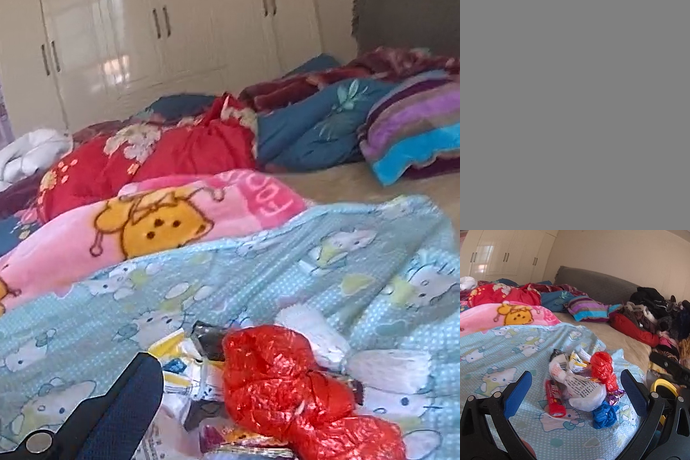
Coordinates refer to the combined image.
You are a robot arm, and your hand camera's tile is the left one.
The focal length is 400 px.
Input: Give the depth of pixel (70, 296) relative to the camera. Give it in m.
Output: 0.566 meters.
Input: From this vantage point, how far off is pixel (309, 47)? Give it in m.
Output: 2.843 meters.
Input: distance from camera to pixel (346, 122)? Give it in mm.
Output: 875 millimeters.
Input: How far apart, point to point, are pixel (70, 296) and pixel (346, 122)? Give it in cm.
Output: 69.3 centimeters.
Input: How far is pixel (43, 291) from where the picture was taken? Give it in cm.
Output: 60.3 centimeters.
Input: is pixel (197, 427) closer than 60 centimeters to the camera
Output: Yes.
